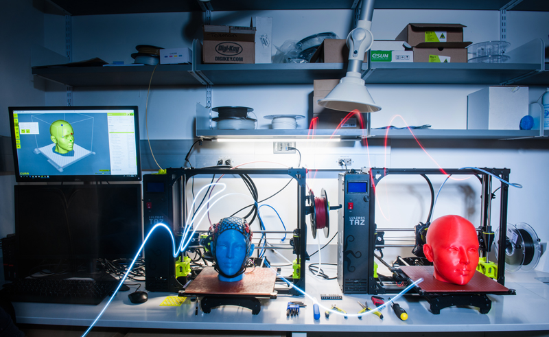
> Estimate the physical length of the computer monitor located at (x=76, y=143) from the picture. (in mm)
Maybe 556 mm.
> The black computer tower located at (x=355, y=235) width (mm)?
Looks like 141 mm.
> How long is the black computer tower located at (x=355, y=235) please (mm)?
Roughly 471 mm at its longest.
